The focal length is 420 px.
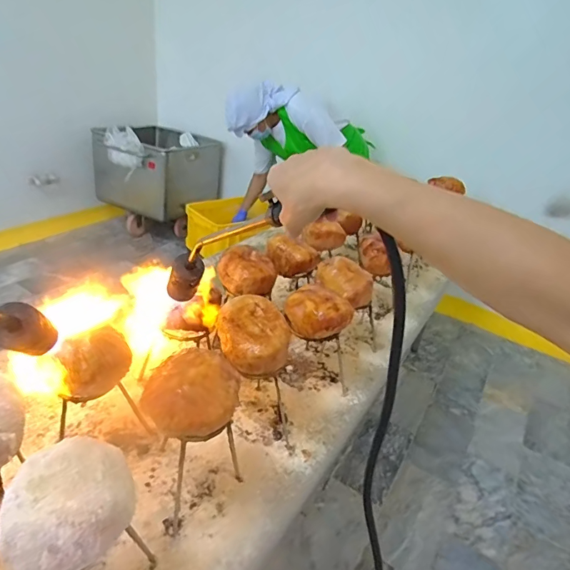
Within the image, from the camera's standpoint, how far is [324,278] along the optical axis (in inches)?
38.48

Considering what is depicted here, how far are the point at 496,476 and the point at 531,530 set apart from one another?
0.787ft

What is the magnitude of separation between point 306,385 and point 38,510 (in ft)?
2.09

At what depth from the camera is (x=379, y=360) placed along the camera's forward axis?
3.463 feet

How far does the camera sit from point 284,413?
2.836ft

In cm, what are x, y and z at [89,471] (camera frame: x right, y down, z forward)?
(-19.7, 18.8, 42.8)

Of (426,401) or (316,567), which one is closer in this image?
(316,567)

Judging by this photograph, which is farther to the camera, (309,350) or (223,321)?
(309,350)

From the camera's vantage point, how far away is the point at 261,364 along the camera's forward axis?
2.285ft

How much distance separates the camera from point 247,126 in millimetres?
2321

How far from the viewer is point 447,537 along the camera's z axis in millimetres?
1510

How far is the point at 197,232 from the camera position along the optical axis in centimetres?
268.1

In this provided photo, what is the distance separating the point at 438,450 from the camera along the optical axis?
1.84 meters

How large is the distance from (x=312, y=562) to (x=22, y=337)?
127.1 centimetres

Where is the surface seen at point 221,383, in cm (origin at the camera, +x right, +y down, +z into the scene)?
(-8.6, 13.3, 56.9)

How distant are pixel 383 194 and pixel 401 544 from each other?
1555mm

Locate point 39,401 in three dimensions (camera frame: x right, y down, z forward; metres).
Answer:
(-0.477, 0.226, 0.825)

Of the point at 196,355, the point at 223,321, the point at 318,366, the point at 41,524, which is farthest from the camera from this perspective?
the point at 318,366

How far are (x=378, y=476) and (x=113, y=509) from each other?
1.50m

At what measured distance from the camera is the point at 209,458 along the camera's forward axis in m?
0.74

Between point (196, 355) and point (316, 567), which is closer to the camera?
point (196, 355)

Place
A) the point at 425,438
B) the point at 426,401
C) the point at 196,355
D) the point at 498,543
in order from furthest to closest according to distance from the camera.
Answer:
1. the point at 426,401
2. the point at 425,438
3. the point at 498,543
4. the point at 196,355

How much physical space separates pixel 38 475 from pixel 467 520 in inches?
64.27
